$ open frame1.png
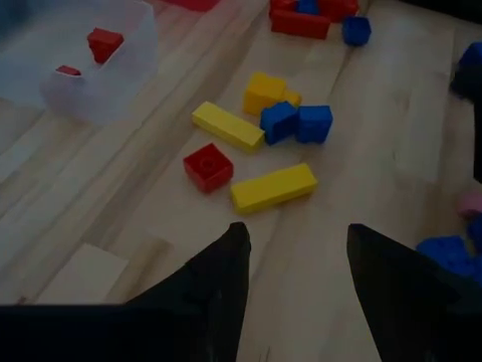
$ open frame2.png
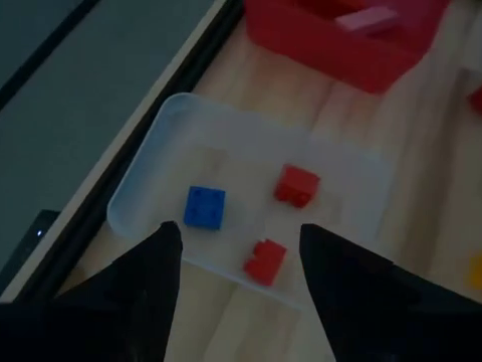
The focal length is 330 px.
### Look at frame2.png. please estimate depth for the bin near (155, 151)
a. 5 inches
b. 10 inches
b.

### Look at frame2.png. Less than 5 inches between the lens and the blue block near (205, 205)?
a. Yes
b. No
b.

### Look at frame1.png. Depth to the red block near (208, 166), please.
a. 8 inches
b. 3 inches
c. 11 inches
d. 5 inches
c.

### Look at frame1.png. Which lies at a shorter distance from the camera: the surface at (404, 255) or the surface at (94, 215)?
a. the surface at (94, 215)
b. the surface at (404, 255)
b.

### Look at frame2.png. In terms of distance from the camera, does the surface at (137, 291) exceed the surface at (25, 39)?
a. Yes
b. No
b.

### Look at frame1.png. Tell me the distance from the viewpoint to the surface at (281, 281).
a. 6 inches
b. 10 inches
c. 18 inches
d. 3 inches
b.

